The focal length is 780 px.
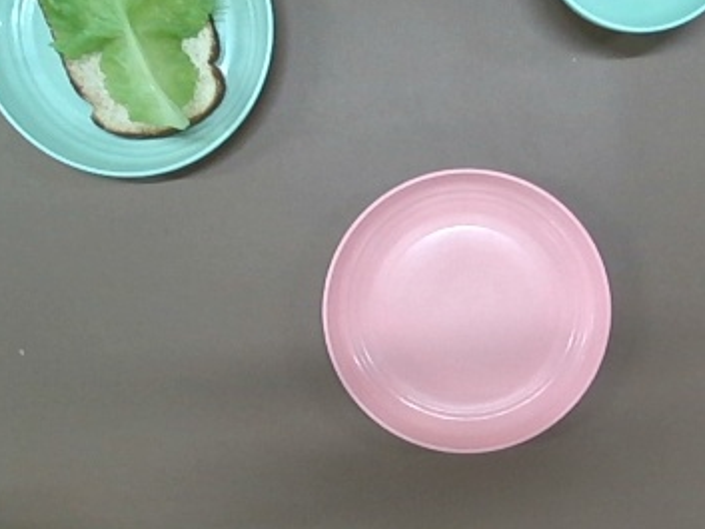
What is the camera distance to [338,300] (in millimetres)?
541

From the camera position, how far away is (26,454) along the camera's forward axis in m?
0.602

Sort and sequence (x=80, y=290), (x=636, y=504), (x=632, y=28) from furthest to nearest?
(x=80, y=290), (x=636, y=504), (x=632, y=28)

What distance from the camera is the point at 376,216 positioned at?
532mm

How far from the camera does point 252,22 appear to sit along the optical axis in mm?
548

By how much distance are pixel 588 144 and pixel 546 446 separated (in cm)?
22.1

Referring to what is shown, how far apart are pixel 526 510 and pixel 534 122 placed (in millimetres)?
284

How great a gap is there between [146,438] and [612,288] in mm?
358

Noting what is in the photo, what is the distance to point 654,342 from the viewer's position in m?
0.538

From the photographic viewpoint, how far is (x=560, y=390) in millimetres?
529

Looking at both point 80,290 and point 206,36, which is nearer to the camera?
point 206,36

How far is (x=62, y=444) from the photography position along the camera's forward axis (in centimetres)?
59.8

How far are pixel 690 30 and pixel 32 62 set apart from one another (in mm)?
456

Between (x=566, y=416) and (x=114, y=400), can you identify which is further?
(x=114, y=400)

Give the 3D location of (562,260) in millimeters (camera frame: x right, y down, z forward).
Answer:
(147, -3, 528)

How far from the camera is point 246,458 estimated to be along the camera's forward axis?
0.583m

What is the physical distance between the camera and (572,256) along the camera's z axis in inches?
20.58

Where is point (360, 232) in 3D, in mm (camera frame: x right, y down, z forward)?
(7, -22, 534)

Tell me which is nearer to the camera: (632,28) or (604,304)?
(632,28)

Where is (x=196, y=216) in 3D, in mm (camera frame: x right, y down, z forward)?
(-109, -34, 572)

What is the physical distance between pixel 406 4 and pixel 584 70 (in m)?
0.132

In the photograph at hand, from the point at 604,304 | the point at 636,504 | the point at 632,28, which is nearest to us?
the point at 632,28

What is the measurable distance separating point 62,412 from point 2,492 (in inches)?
3.05
